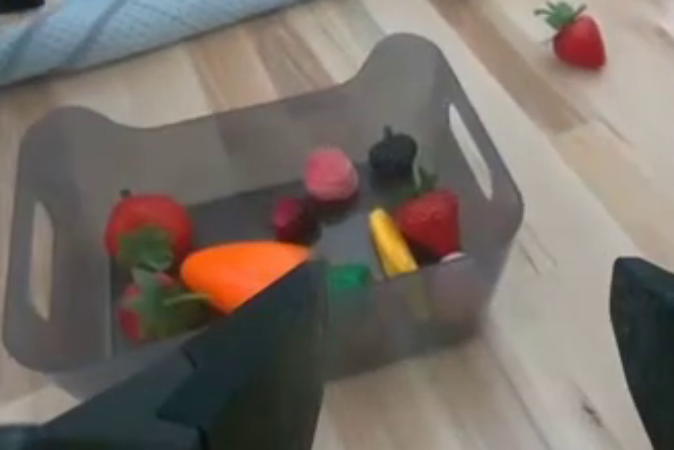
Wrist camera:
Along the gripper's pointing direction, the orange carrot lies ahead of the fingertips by 168 mm.
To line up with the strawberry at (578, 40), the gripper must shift right.
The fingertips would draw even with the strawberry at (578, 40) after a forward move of 330 mm.
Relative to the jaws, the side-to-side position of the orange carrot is 90 mm left.
